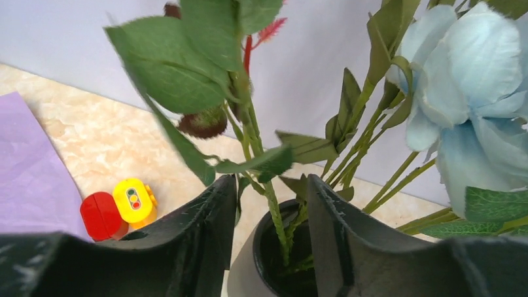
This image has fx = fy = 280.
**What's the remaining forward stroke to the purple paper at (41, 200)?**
Roughly 9.9 centimetres ahead of the tips.

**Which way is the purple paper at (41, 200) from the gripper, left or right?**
Looks like left.

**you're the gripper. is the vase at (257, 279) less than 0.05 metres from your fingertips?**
No

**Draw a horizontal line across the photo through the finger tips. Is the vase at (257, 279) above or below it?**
The vase at (257, 279) appears below the finger tips in the photo.

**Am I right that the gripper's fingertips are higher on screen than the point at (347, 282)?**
Yes.

